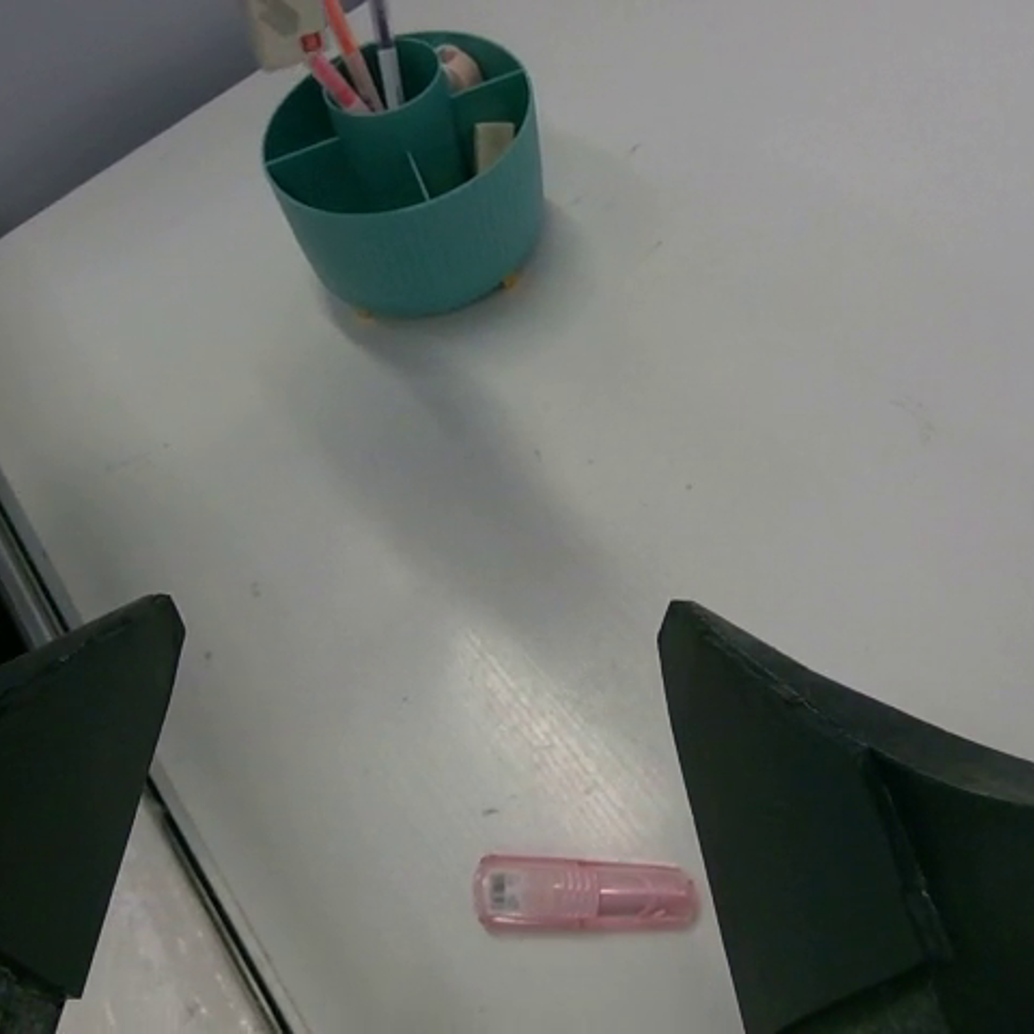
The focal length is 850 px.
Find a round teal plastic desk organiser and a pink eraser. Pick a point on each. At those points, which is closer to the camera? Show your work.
Round teal plastic desk organiser: pixel (408, 235), depth: about 42.4 cm
Pink eraser: pixel (522, 892), depth: about 33.6 cm
Depths: 33.6 < 42.4
Closer: pink eraser
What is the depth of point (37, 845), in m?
0.10
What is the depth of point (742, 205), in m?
0.49
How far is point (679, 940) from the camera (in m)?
0.32
